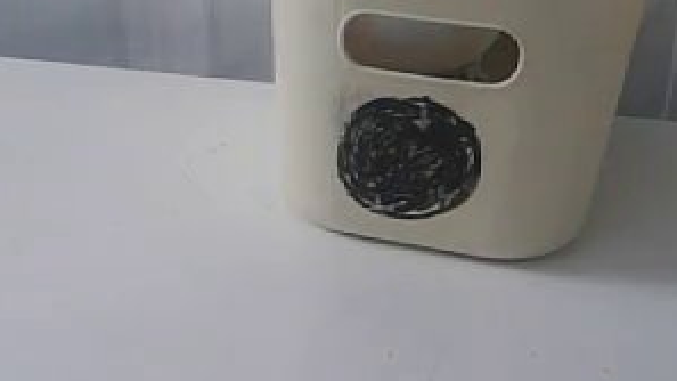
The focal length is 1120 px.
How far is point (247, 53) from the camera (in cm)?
86.9
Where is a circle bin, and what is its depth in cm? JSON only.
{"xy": [468, 160], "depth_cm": 56.5}
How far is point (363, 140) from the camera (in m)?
0.579
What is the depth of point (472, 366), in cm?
50.6
